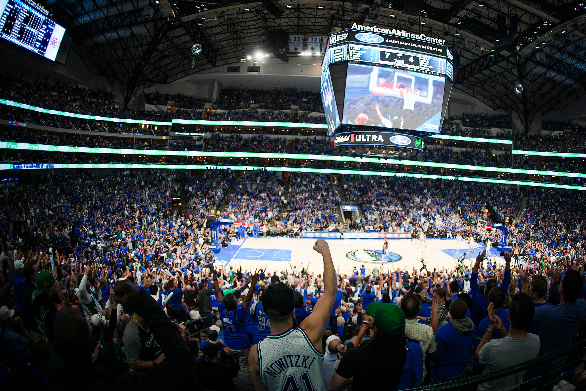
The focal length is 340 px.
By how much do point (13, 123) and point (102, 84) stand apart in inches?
588

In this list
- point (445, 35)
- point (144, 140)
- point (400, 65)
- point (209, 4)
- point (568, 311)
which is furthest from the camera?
point (144, 140)

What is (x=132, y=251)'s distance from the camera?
64.2ft

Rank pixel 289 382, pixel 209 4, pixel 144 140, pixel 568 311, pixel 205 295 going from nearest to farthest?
pixel 289 382
pixel 568 311
pixel 205 295
pixel 209 4
pixel 144 140

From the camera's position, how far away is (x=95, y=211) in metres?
25.1

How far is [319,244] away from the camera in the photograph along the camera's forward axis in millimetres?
2939

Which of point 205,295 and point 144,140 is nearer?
point 205,295

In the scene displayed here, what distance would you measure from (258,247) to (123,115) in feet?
84.9

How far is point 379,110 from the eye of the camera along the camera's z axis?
20.6m

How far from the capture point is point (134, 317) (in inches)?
133

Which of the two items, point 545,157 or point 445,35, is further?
point 545,157

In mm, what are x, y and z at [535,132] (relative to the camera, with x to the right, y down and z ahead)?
(34253, -8872, 47969)

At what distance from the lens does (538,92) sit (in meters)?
43.9

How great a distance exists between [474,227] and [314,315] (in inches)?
1487

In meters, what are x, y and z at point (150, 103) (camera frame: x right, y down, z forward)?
(-19.45, -12.55, 46.34)

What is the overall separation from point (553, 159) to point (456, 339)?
2202 inches

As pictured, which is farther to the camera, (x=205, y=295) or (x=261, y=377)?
(x=205, y=295)

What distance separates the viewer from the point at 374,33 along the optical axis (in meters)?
19.9

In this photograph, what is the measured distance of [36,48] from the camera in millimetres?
27875

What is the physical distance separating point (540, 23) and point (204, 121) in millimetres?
36604

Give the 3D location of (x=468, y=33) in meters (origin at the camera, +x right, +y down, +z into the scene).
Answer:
(16.68, -15.35, 32.19)

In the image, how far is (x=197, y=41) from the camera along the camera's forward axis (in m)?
38.8

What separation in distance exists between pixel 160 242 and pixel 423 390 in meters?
21.9
